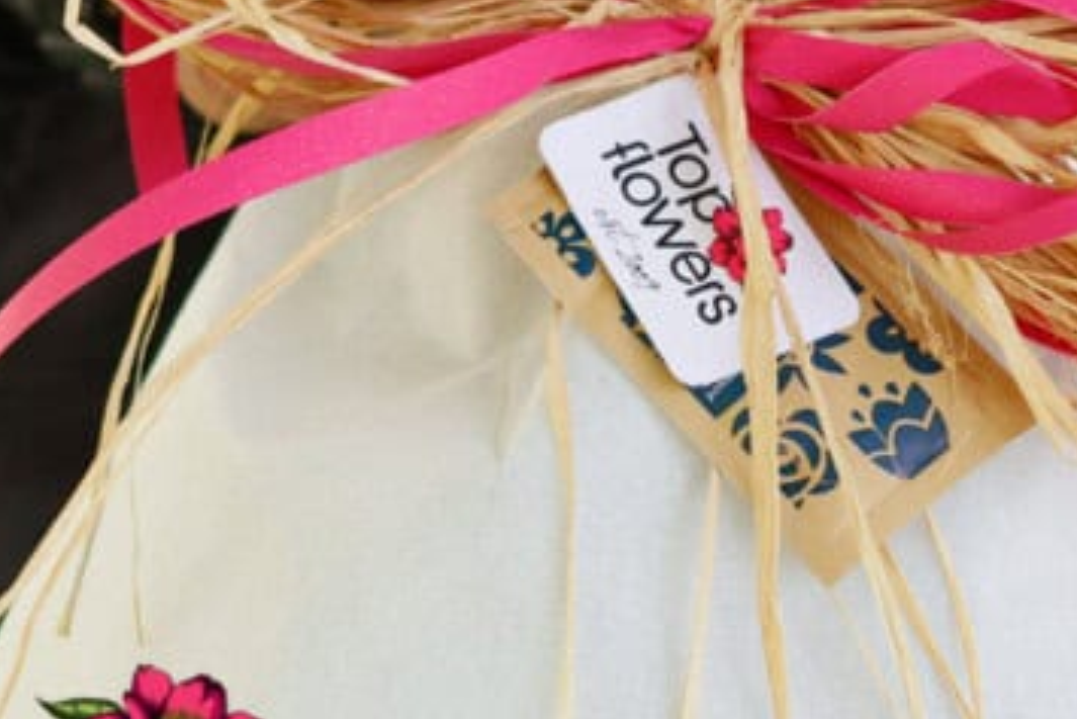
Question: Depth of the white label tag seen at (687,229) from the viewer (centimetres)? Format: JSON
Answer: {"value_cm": 79}

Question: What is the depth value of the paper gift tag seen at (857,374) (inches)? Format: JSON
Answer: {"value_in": 31}

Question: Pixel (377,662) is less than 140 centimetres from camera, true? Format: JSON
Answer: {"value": true}

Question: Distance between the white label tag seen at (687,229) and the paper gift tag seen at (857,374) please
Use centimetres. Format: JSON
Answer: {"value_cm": 5}

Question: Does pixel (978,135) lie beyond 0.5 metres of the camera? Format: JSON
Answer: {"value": true}

